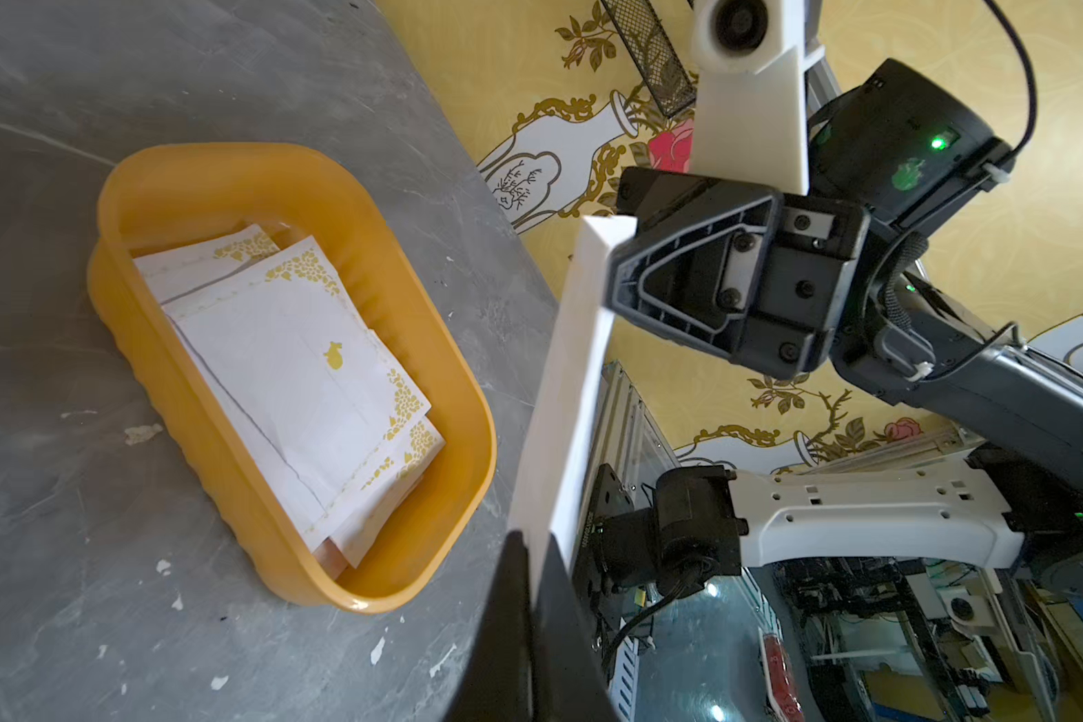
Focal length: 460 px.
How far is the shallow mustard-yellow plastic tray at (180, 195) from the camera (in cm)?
21.7
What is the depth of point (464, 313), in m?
0.475
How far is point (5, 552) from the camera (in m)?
0.174
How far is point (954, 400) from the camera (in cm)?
23.9
